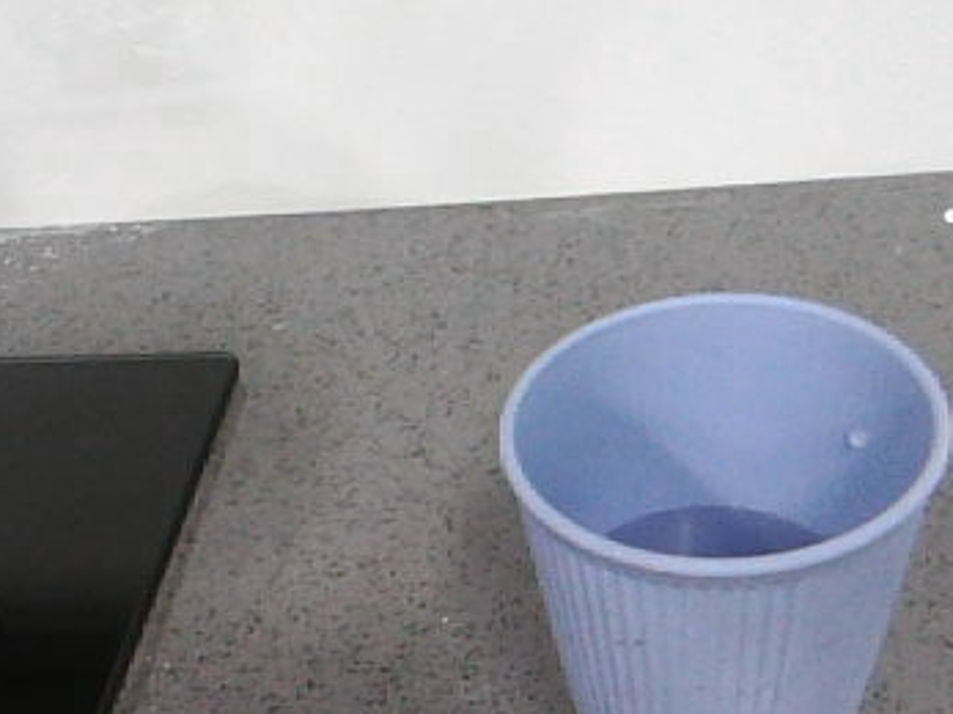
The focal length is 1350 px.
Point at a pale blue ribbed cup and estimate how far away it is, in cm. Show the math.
Location: (726, 564)
Edges: (549, 617), (930, 503)
Size in the image = √((930 − 549)² + (617 − 503)²) = 398 px
Actual size ≈ 7.3 cm
Distance from the camera = focal length × actual size / size in the image = 1350 × 7.3 / 398 = 24.8 cm
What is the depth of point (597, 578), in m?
0.242
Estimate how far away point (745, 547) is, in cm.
30.0
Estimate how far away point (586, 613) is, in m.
0.254
